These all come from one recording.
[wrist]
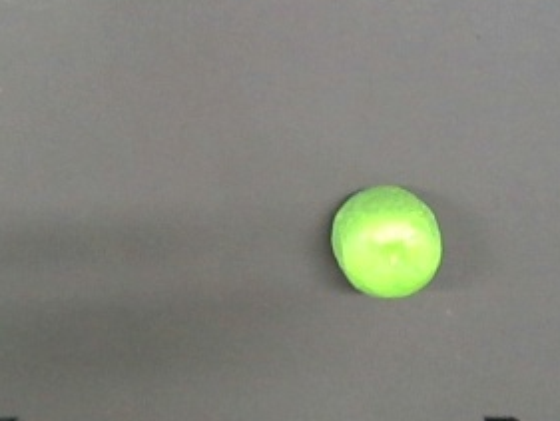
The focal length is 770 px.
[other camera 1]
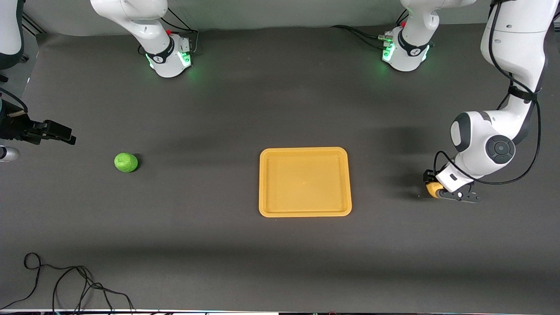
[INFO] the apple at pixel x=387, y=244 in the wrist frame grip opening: 7.3 cm
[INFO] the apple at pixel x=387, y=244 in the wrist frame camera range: 50.2 cm
